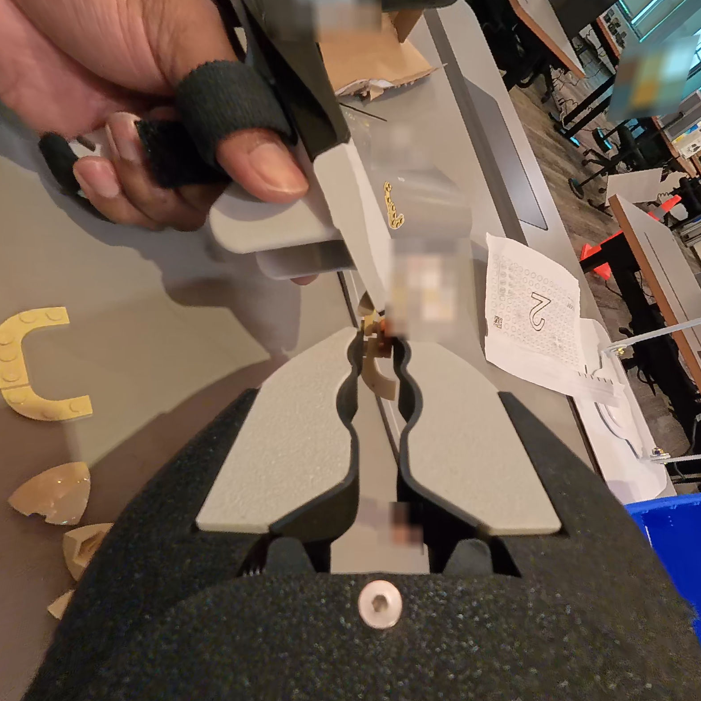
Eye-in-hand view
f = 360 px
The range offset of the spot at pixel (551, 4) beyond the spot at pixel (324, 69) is 222.0 centimeters.
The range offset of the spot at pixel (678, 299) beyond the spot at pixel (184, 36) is 120.6 centimeters.
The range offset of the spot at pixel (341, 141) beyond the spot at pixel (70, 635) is 6.5 centimeters.
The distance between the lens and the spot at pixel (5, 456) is 14.0 centimeters.
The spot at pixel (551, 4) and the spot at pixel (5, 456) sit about 354.6 centimeters from each other.
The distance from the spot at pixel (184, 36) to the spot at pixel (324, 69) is 4.4 centimeters.
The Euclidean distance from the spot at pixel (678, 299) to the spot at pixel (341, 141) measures 178.8 centimeters.
